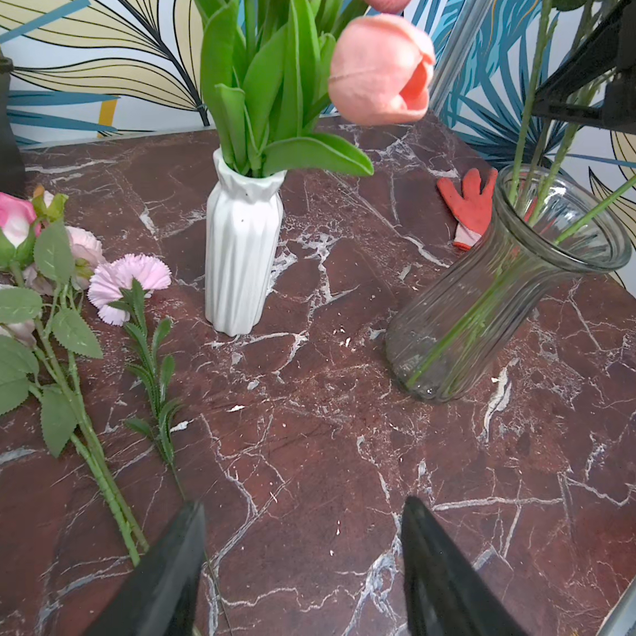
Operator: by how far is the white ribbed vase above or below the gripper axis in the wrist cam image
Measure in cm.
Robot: In the gripper's frame, the white ribbed vase sits relative to its pointing line, up or down, at 1.2 cm up.
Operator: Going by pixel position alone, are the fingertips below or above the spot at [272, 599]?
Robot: The fingertips appear above the spot at [272, 599] in the image.
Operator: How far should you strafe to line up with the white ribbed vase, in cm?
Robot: The horizontal offset in the image from the tool tip to the white ribbed vase is 4.2 cm to the left.
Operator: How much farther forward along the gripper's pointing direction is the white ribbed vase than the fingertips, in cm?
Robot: The fingertips would come level with the white ribbed vase after a forward move of 21.1 cm.
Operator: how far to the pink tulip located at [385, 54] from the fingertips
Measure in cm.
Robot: Right now, the pink tulip located at [385, 54] is 14.0 cm from the gripper tips.
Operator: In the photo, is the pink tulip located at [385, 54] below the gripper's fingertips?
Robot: No.
